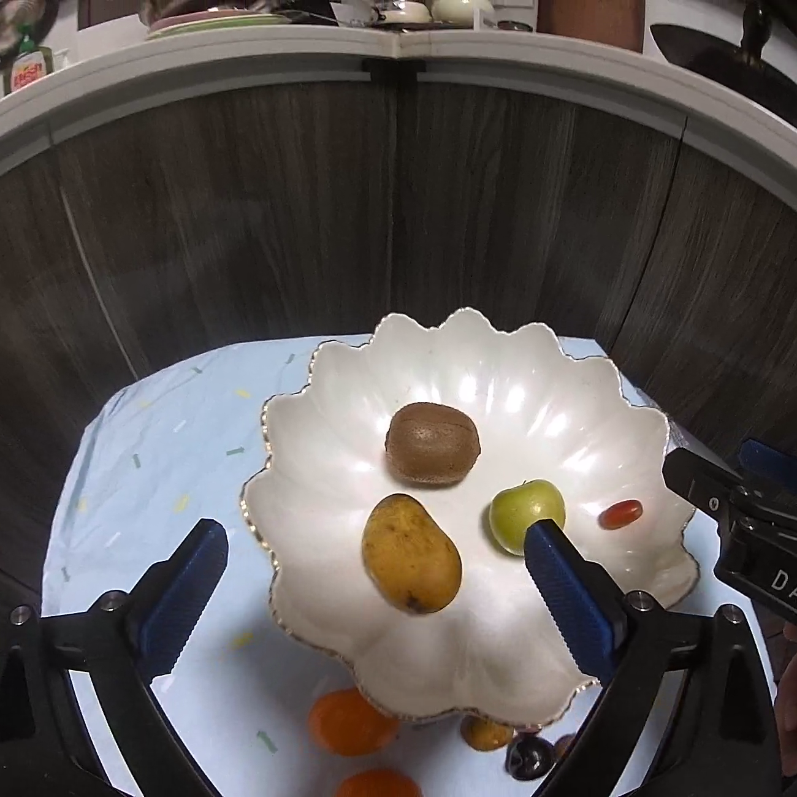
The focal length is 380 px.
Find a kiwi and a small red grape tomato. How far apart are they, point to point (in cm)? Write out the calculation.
Kiwi: at (433, 443), depth ≈ 22.6 cm
Small red grape tomato: at (621, 514), depth ≈ 21.3 cm
Offset in the image plane ≈ 14.4 cm
Depth offset = 22.6 − 21.3 = 1.3 cm
Distance = √(offset in the image plane² + depth offset²) = √(14.4² + 1.3²) = 14.5 cm
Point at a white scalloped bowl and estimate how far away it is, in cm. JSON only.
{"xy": [513, 654], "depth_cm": 17.3}
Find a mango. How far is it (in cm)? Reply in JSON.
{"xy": [411, 563], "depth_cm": 18.7}
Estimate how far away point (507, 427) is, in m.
0.29
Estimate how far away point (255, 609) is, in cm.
20.3
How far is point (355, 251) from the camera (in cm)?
53.7
